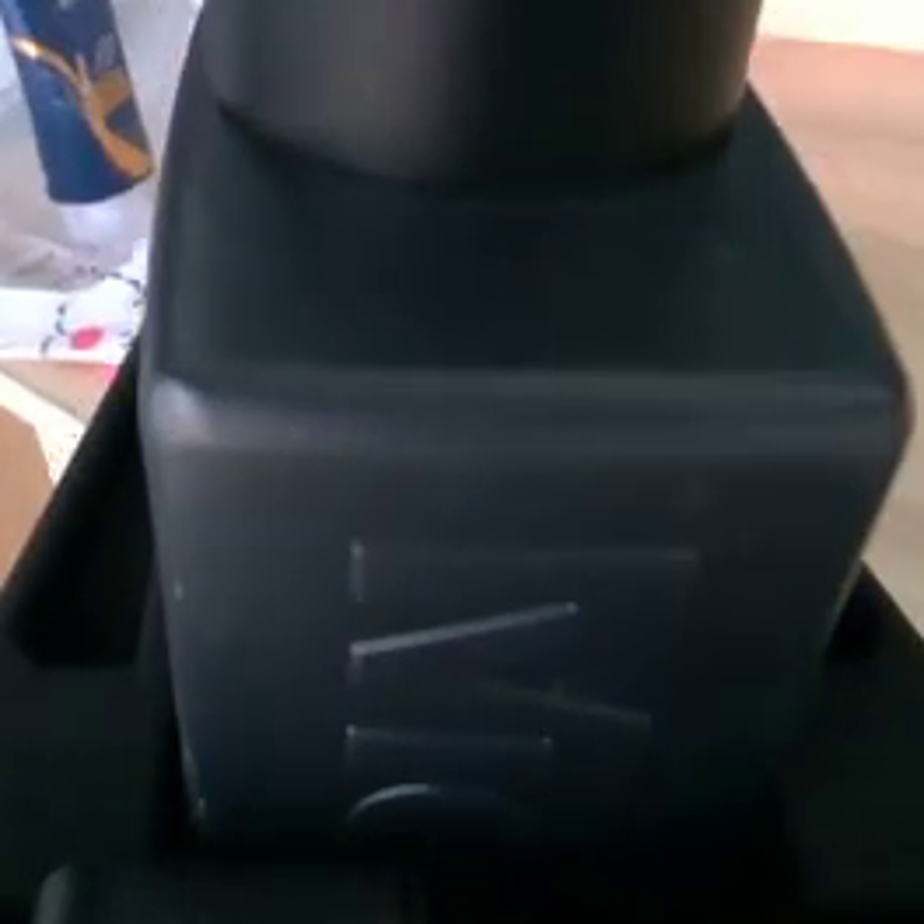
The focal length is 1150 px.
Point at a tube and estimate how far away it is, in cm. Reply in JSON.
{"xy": [50, 50], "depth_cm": 54.5}
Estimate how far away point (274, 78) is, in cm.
6.5
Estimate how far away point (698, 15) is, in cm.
6.1
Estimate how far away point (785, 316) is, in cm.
5.7
